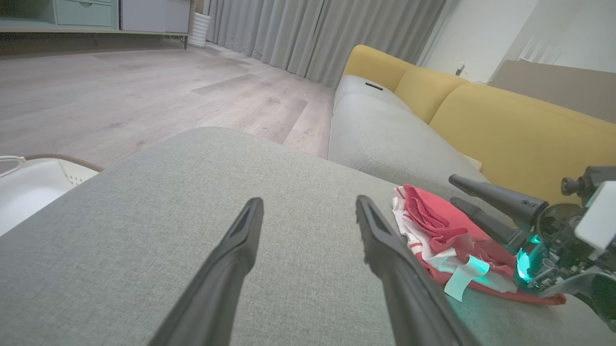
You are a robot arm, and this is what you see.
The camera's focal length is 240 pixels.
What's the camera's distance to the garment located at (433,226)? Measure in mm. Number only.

284

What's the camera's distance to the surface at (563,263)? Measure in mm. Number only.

225

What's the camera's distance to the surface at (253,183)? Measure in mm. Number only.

319

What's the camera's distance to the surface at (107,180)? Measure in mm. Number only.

260

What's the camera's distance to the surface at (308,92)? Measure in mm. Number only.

2764

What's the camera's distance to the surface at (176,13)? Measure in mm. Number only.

2168

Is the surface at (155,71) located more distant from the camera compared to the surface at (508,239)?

yes

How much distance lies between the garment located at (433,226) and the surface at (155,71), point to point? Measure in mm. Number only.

2043

